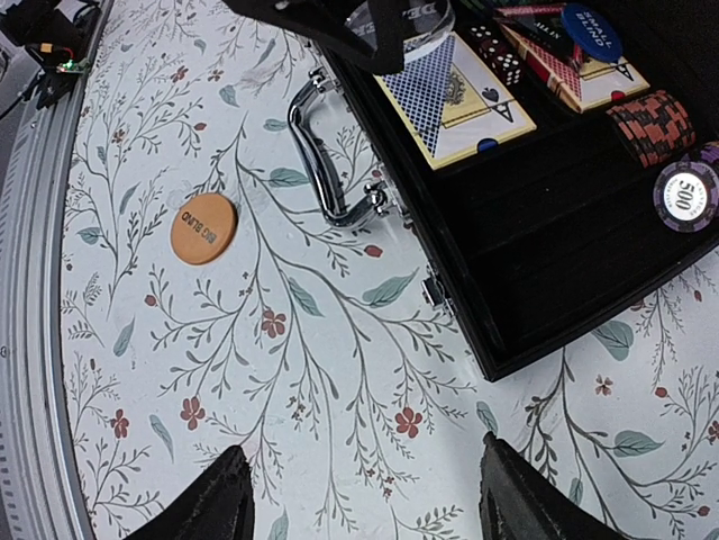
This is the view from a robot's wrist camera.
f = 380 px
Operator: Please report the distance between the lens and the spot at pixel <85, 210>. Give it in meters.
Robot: That's 0.261 m.
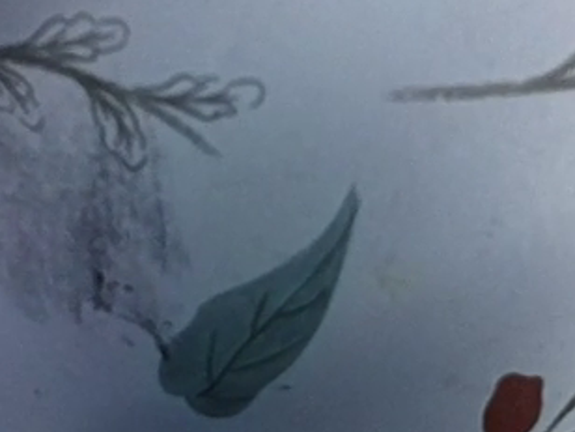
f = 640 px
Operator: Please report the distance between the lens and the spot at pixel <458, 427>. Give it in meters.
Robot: That's 0.072 m.
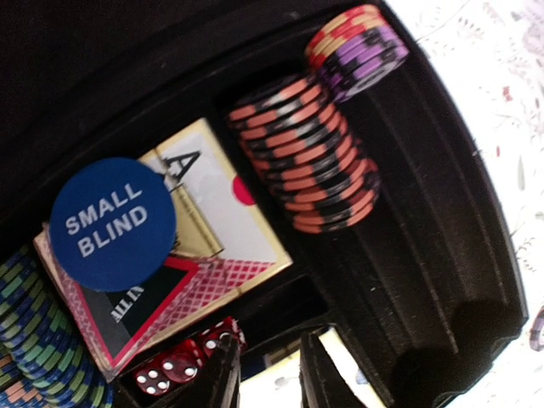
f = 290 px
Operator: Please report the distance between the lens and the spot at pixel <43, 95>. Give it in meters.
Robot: That's 0.079 m.
